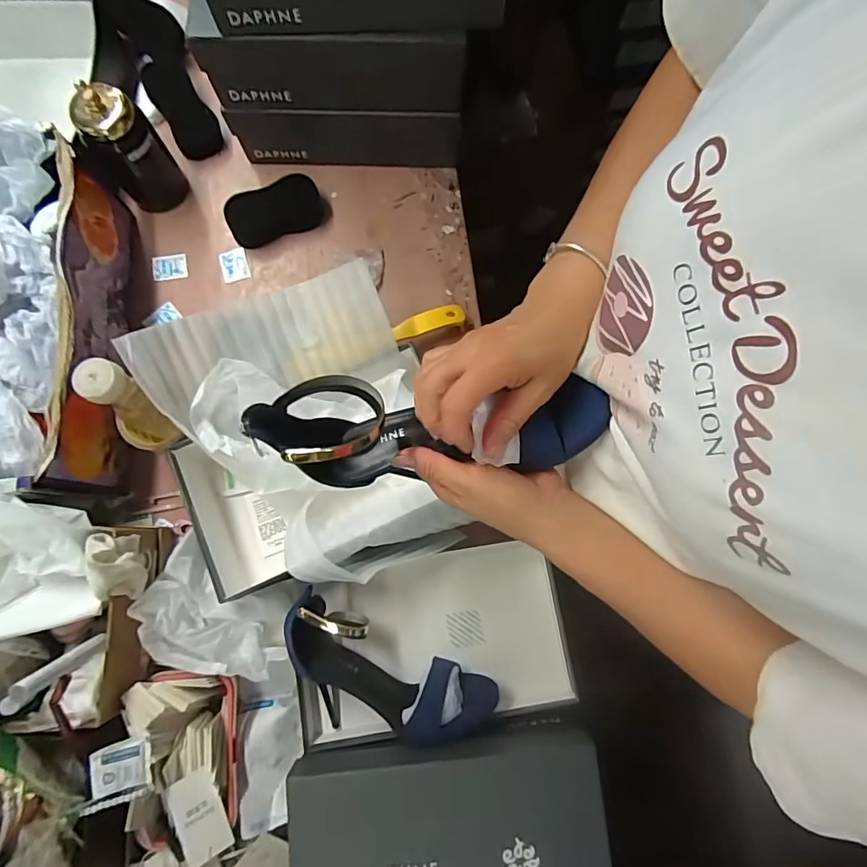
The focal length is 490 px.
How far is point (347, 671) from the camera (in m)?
0.486
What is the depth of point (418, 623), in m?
0.542
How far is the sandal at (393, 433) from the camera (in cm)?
36.0
